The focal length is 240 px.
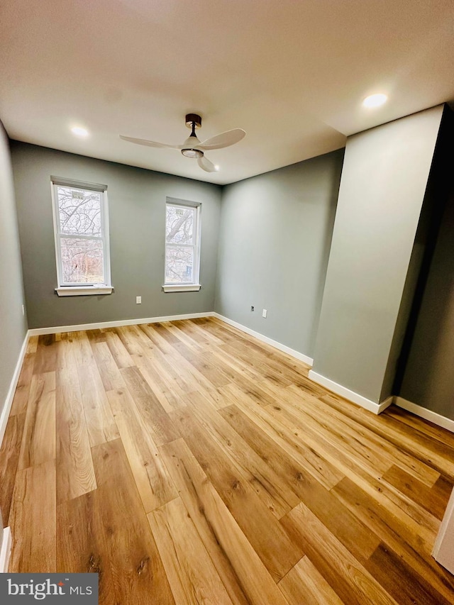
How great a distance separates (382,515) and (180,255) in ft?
13.3

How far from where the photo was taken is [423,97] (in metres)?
1.60

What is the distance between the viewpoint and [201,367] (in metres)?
2.70

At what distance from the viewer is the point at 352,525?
120 cm

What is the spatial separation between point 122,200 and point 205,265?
5.72ft

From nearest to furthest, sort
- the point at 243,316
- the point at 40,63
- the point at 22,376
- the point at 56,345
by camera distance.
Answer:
1. the point at 40,63
2. the point at 22,376
3. the point at 56,345
4. the point at 243,316

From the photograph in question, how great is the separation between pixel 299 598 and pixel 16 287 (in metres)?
3.31

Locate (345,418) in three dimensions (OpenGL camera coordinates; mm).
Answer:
(1011, -996, -2014)

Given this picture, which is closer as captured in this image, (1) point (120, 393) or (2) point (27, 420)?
(2) point (27, 420)

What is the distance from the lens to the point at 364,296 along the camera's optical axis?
2.14 meters

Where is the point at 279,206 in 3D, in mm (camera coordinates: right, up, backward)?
(741, 1353, -3299)

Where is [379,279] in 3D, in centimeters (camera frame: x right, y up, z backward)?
(131, 20, -203)

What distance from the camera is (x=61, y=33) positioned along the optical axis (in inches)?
52.0

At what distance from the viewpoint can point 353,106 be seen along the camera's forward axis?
5.74 ft

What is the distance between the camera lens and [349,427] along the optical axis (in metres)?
1.91

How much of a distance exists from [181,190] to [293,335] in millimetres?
2989

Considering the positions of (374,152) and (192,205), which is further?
(192,205)

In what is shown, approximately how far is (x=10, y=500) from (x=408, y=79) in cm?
327

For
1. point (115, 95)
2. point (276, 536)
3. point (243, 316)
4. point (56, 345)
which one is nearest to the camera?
point (276, 536)

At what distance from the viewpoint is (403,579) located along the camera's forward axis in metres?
1.00

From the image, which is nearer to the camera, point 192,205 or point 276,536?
point 276,536

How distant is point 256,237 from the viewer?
3.72m

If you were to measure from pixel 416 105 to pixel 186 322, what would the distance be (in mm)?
3845
